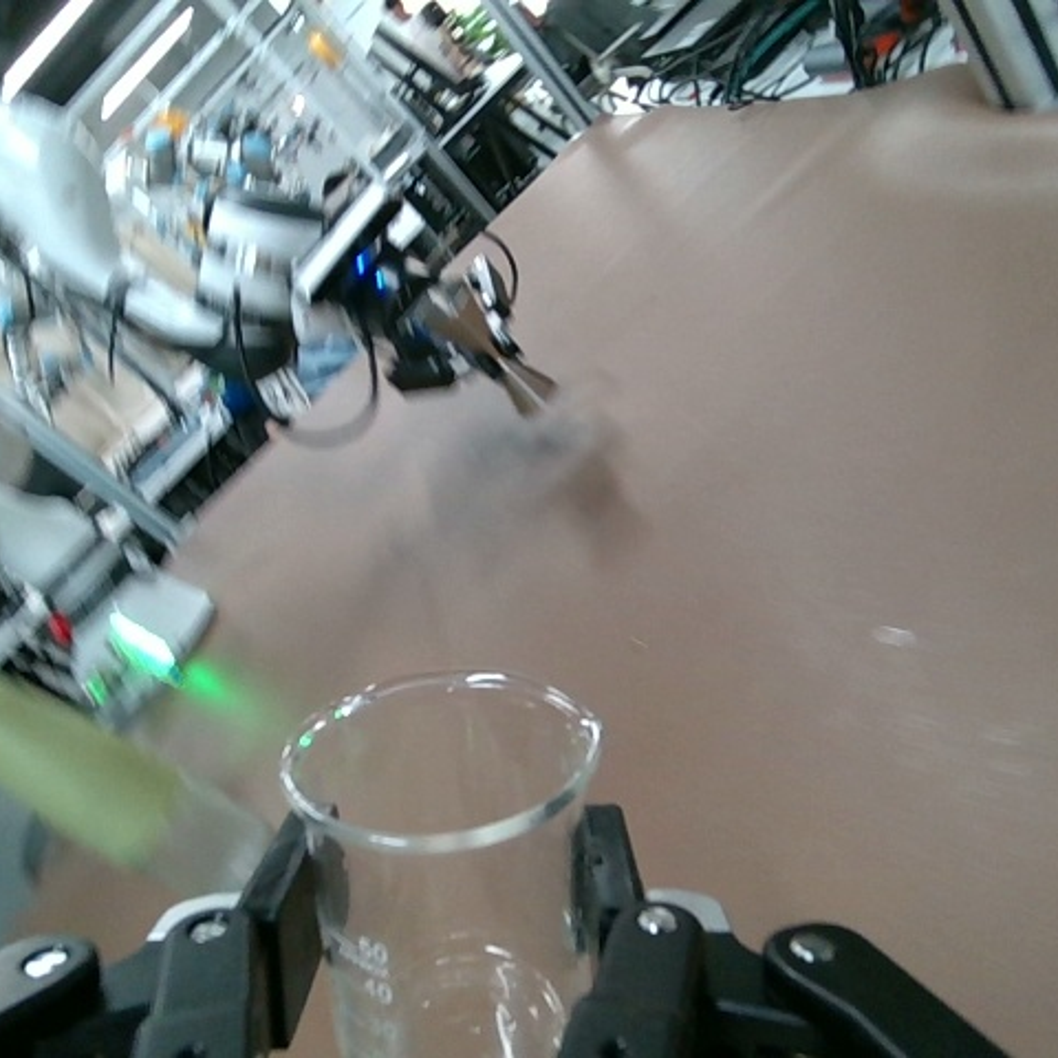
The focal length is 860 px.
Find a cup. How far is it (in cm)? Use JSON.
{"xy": [437, 787], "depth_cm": 16.7}
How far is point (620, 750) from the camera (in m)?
0.440
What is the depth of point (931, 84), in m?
0.696
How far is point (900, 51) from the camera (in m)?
0.787
